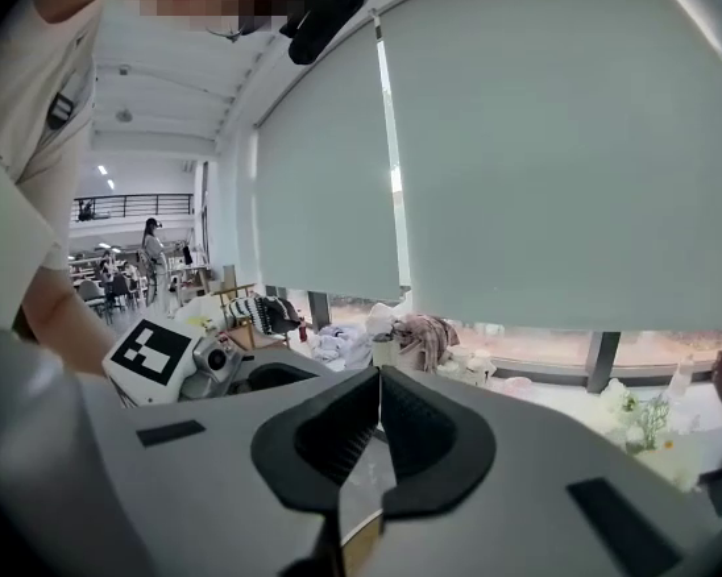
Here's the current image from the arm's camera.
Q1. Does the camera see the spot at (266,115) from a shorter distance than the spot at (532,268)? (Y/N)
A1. N.

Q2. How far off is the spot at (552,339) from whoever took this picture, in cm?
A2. 70.1

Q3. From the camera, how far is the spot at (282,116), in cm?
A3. 135.1

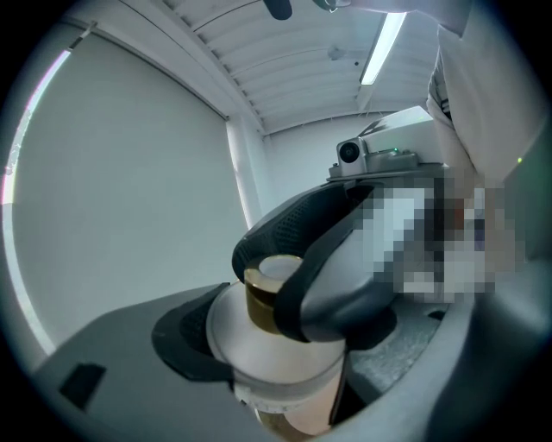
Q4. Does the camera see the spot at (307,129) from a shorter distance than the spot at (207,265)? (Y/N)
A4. N.

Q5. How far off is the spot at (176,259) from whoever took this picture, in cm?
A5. 65.0

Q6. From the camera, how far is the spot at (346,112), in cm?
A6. 186.1

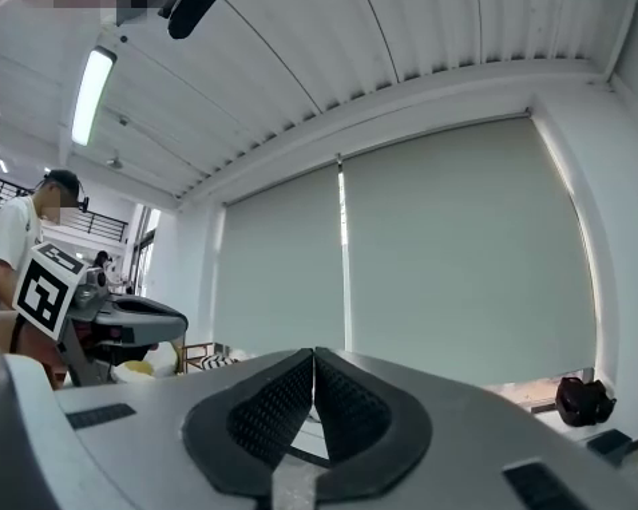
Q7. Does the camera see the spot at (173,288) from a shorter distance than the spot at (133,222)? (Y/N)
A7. Y.

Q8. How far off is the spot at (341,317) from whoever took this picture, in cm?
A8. 149.8

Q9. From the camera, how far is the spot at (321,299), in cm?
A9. 161.2

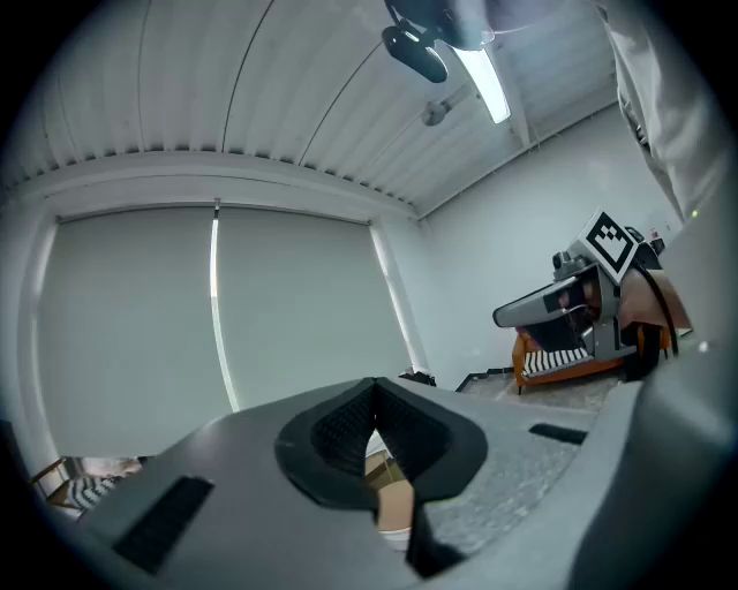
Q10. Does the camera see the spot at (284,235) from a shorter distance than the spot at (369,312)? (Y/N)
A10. Y.

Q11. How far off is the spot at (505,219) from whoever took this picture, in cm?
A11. 182.6

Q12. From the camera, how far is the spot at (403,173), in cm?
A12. 190.2

